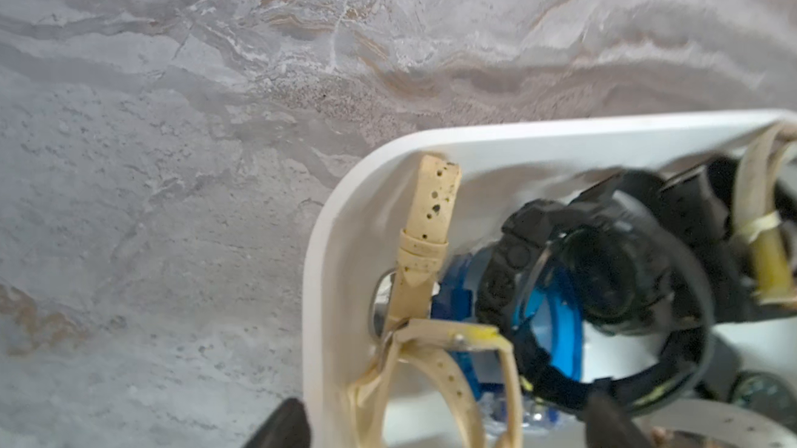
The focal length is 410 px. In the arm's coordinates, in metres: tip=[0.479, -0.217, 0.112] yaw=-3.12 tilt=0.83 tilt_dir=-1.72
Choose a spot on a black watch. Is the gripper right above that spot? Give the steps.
Black watch: at (600, 276)
Spot straight below the gripper: (409, 378)
Gap right in the image ≈ 0.073 m
Gap up in the image ≈ 0.037 m
Image right, in the arm's axes = (cos(yaw), sin(yaw)) = (cos(-3.12), sin(-3.12)) = (-1.000, -0.022)
Image up, in the arm's axes = (-sin(yaw), cos(yaw)) = (0.022, -1.000)
Move = gap right * image right + gap up * image up = 0.073 * (-1.000, -0.022) + 0.037 * (0.022, -1.000) = (-0.072, -0.039) m
Target = tip + move = (0.479, -0.217) + (-0.072, -0.039) = (0.407, -0.256) m
Distance to move = sqrt((-0.072)^2 + (-0.039)^2) = 0.082 m
Lined up (within 0.02 m)? 0.082 >= 0.02, so no
